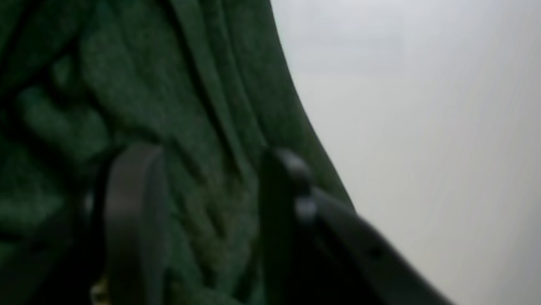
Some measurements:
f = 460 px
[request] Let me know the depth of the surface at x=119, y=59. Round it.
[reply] Around 17 centimetres.
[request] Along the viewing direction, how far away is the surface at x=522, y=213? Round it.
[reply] Around 21 centimetres.
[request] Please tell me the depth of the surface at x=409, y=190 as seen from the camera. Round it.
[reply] Around 20 centimetres.
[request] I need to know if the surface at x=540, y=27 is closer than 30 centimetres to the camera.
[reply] Yes.
